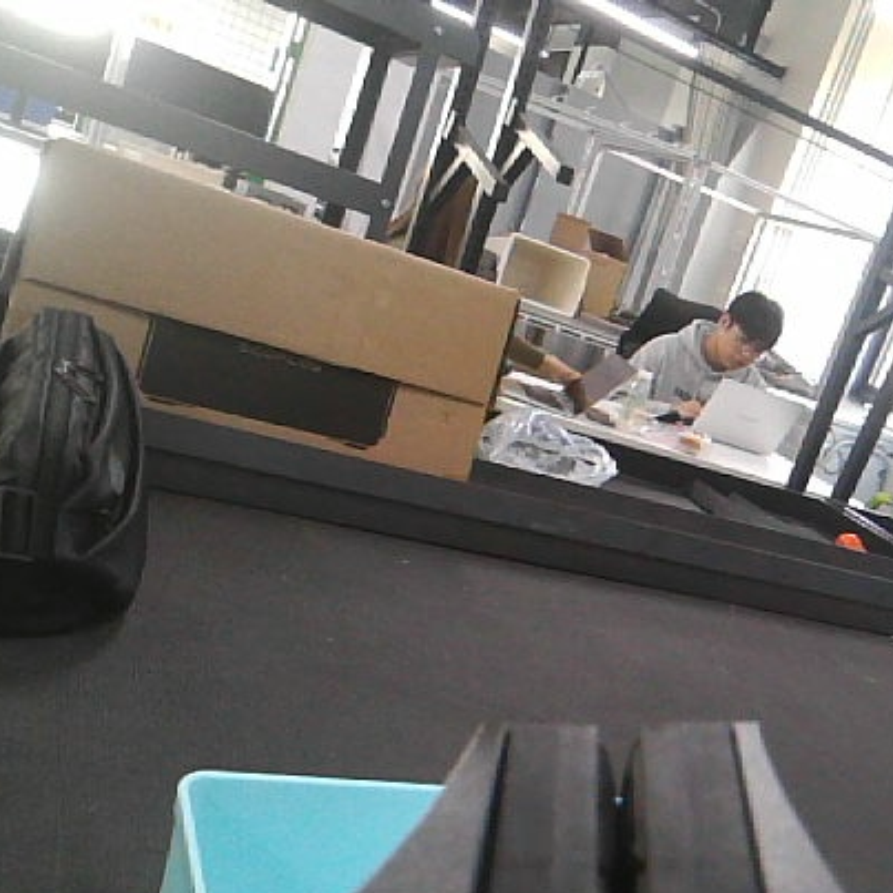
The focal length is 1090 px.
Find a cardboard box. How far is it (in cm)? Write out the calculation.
Pixel: (269, 286)
Endpoints: (16, 241), (490, 396)
Apparent span = √((490 - 16)² + (396 - 241)²) = 499 px
Actual span ≈ 47.4 cm
Distance from the camera = focal length · actual span / apparent span = 1090 · 47.4 / 499 = 103.5 cm
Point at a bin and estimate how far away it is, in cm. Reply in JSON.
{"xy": [269, 867], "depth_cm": 49.0}
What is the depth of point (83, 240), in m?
1.05
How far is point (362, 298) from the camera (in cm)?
114.0
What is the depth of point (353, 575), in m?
1.04
